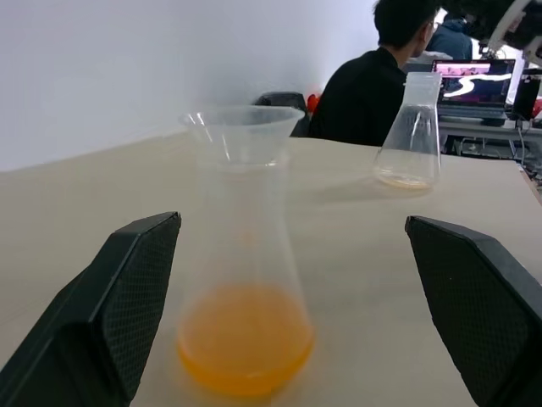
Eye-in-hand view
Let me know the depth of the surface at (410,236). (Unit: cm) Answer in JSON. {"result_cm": 10.5}
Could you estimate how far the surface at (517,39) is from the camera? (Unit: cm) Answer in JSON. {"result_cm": 31.0}
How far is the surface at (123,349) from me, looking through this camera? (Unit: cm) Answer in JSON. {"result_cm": 6.3}
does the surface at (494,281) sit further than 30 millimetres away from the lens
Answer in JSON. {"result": true}
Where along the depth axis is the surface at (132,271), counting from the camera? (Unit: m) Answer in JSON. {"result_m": 0.067}
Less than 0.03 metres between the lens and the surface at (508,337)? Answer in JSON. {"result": false}
